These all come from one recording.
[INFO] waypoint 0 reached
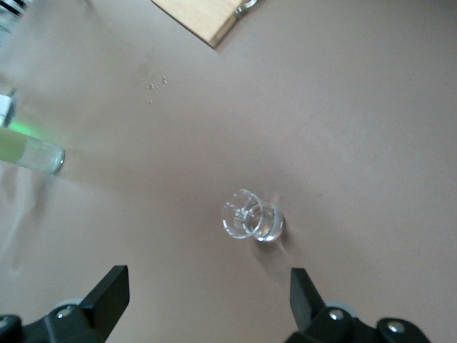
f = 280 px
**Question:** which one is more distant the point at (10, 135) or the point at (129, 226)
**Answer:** the point at (10, 135)

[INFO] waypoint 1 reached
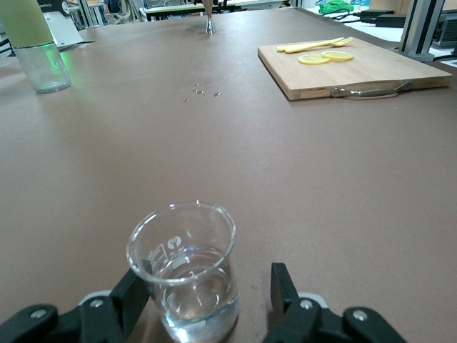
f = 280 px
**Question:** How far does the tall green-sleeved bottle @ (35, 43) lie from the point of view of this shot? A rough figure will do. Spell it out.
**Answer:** fifty centimetres

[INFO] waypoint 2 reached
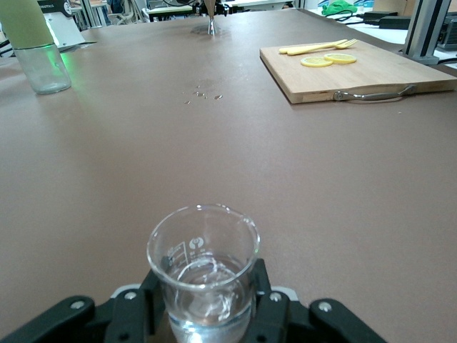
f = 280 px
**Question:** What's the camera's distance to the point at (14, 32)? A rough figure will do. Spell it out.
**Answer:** forty-seven centimetres

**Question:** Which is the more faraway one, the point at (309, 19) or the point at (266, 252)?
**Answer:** the point at (309, 19)

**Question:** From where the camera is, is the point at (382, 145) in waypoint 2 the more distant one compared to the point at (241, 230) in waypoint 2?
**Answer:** yes

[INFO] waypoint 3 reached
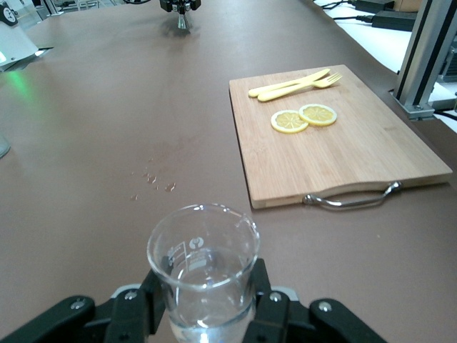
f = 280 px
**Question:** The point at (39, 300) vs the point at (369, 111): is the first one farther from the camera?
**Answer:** no

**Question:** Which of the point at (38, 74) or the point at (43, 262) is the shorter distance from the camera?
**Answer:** the point at (43, 262)

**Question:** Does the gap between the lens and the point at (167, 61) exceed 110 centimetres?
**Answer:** no

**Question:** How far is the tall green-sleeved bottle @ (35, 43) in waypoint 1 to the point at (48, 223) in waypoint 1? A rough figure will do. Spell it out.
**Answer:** forty-four centimetres

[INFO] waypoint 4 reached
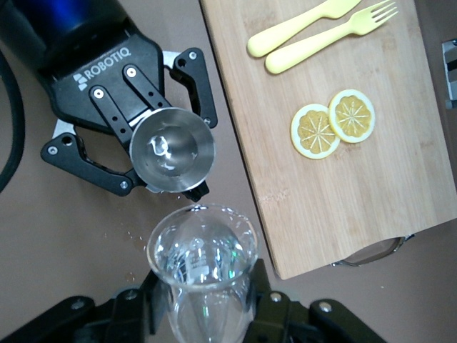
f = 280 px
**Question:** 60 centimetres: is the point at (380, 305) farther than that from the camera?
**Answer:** no

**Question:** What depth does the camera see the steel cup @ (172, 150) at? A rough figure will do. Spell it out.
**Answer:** sixteen centimetres

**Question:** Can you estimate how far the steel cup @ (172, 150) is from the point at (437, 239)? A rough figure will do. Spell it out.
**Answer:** thirty-six centimetres

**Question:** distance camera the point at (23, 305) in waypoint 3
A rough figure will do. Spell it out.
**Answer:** twenty-seven centimetres

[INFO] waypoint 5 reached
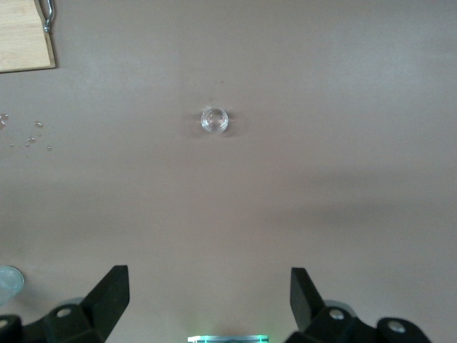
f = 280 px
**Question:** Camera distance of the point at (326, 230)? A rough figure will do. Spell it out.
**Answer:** sixty-one centimetres

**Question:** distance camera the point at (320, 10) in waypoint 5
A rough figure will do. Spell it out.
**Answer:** fifty-one centimetres

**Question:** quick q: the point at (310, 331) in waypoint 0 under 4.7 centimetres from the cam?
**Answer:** no

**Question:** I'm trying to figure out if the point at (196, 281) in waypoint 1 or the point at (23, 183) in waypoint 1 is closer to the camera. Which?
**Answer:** the point at (196, 281) in waypoint 1

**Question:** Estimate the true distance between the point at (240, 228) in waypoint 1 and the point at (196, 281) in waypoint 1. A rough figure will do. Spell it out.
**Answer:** eight centimetres

